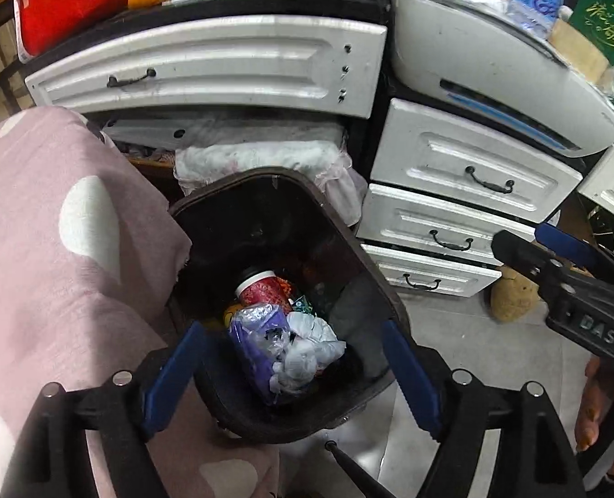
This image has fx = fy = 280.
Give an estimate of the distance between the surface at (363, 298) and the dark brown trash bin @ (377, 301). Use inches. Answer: ~1.2 inches.
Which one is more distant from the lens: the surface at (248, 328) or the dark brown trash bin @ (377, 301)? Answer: The surface at (248, 328).
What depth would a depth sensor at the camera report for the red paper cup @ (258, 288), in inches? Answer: ~18.9 inches.
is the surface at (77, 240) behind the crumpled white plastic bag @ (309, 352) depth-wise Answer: No.
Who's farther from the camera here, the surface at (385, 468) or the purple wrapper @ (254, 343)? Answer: The surface at (385, 468).
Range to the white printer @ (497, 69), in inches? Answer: ~9.0 inches.
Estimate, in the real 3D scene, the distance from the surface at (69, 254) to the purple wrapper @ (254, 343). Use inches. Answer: ~13.7 inches.
